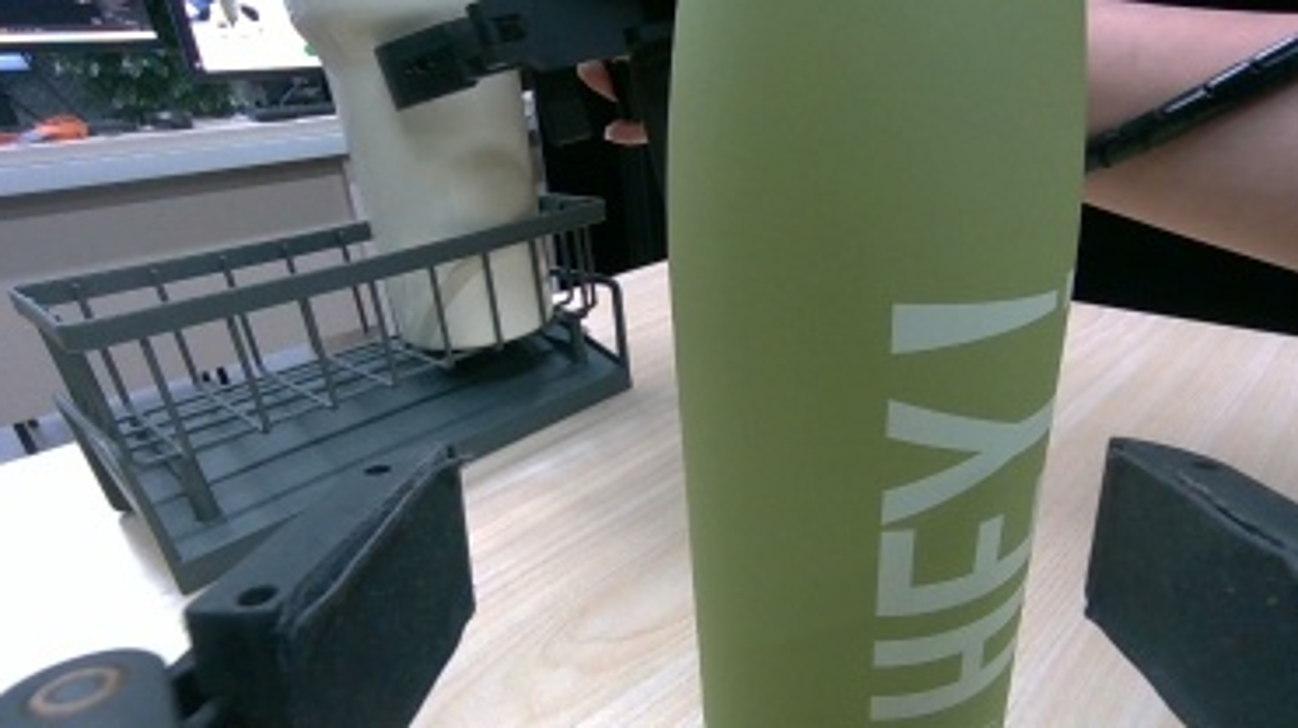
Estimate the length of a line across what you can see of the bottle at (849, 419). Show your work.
Physical size ≈ 6.0 cm
Endpoints: (683, 419), (1047, 419)
Apparent size = 1047 - 683 = 364 px
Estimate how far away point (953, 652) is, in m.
0.133
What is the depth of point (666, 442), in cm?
36.4
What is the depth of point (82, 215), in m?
1.254
